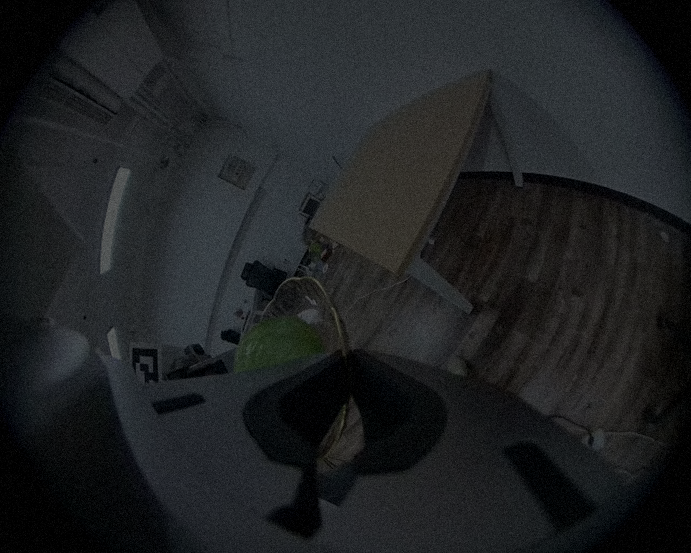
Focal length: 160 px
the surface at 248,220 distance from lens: 2.65 meters
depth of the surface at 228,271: 2.78 meters
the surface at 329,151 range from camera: 1.81 meters
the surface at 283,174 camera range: 2.58 meters
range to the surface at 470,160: 0.91 meters
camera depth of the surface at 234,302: 3.02 meters
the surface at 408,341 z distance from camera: 1.05 meters
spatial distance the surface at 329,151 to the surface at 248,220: 1.89 meters
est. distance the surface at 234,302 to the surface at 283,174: 2.75 meters
